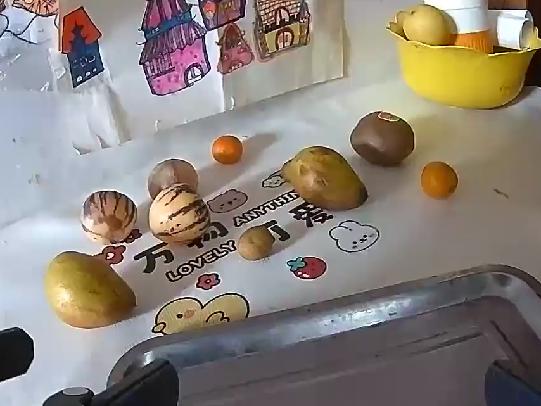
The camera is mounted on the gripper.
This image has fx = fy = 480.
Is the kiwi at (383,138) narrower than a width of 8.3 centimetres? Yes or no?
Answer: yes
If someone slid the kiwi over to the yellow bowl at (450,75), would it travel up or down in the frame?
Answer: up
